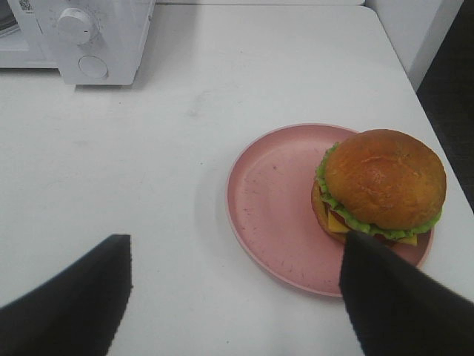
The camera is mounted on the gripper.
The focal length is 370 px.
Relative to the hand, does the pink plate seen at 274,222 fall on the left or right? right
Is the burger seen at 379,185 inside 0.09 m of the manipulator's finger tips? no
